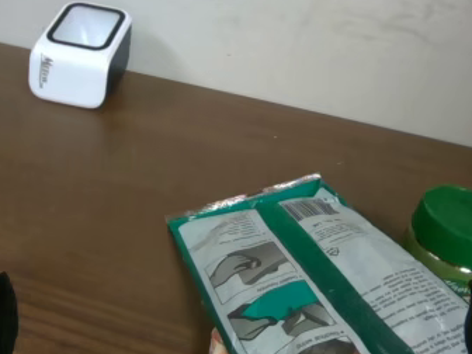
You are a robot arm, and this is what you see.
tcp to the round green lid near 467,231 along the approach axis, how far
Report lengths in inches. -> About 6.6 in.
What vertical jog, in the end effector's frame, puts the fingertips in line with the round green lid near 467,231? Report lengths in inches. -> Down by 4.0 in.
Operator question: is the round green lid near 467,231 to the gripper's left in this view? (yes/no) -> No.
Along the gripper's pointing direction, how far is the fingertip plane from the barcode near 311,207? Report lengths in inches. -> About 9.0 in.
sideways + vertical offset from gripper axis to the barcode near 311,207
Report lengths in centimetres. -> Right by 6.1 cm, down by 12.2 cm.
